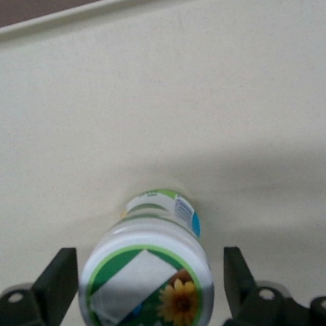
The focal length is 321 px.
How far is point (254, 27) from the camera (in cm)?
19.8
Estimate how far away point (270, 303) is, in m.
0.096
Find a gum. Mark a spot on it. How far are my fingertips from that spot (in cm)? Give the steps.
Where the fingertips would meet: at (151, 255), depth ≈ 15.5 cm
Gum: at (147, 283), depth ≈ 12.9 cm
Forward = object depth − fingertip depth = 12.9 − 15.5 = -2.6 cm
Right of the fingertips ≈ 0.0 cm
Down from the fingertips ≈ 0.3 cm
Total distance = √(forward² + right² + down²) = √((-2.6)² + 0.0² + 0.3²) = 2.6 cm
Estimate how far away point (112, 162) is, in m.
0.209
